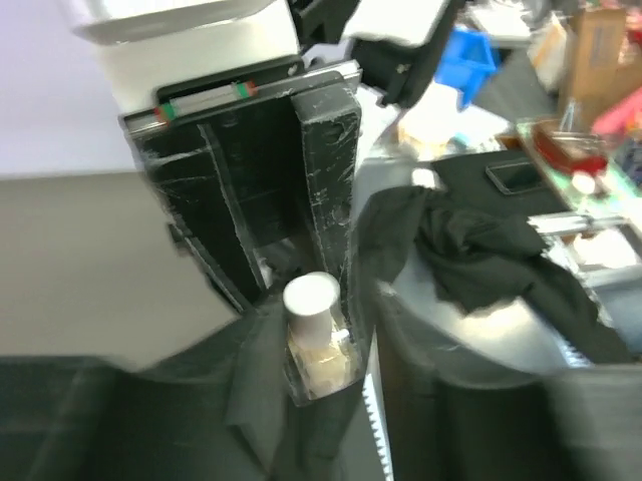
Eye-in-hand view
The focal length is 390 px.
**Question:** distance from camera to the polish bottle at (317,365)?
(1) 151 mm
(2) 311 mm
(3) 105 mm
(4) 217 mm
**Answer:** (1)

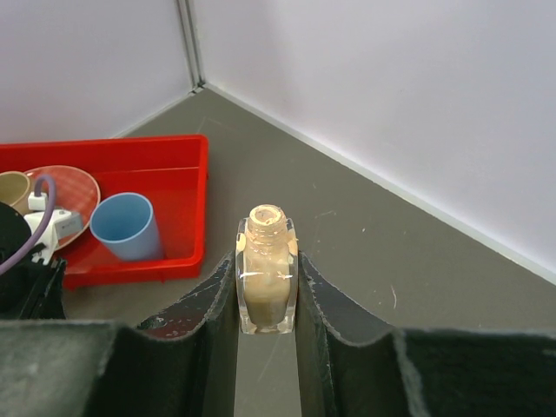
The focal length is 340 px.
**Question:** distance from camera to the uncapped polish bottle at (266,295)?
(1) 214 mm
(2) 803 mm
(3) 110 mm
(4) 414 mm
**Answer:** (3)

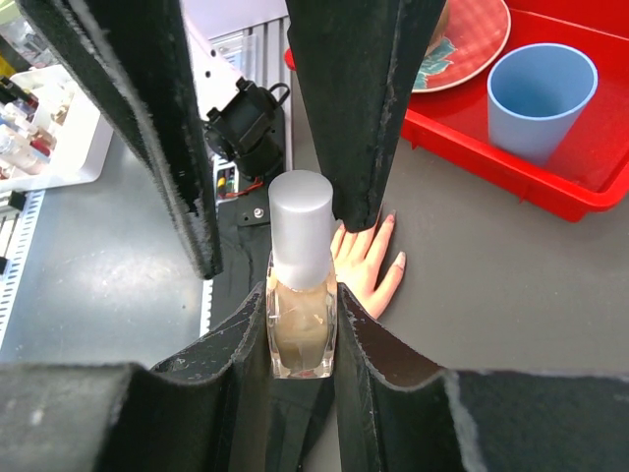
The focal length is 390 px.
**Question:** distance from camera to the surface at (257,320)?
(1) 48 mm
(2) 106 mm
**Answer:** (2)

